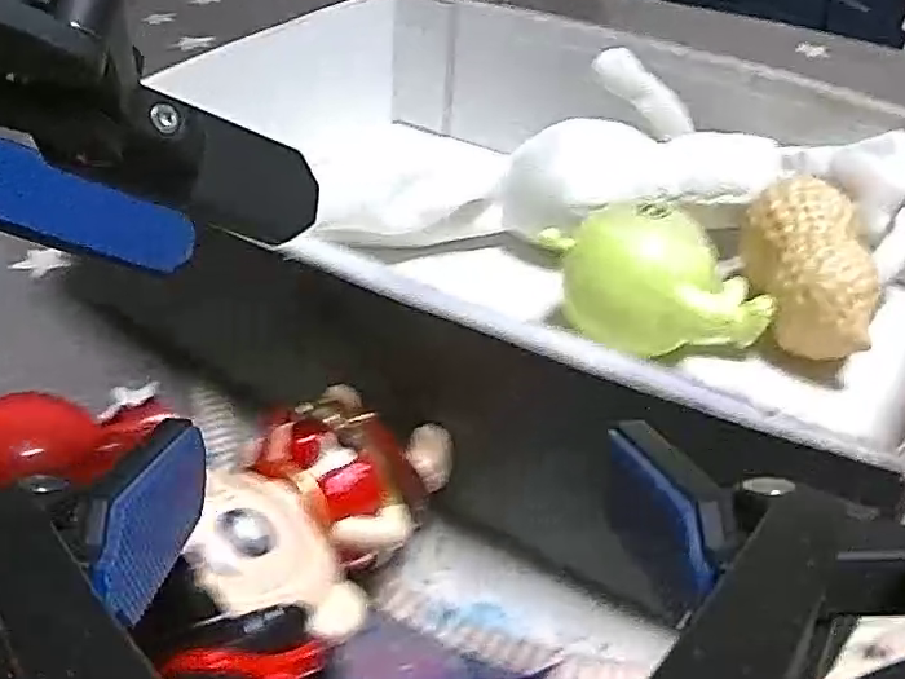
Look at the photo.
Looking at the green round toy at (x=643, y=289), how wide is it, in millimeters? Looks like 44 mm.
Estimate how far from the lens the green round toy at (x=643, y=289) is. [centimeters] Somewhere near 27.0 cm.
